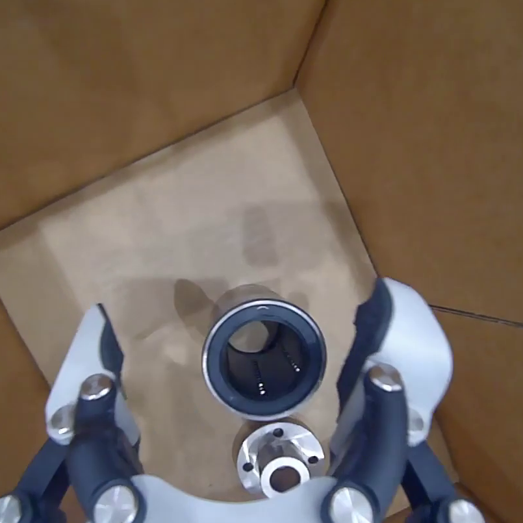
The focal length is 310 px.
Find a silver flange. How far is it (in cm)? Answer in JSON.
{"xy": [280, 455], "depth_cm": 17.8}
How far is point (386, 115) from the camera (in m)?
0.121
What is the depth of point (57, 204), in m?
0.174
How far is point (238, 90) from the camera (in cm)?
15.2
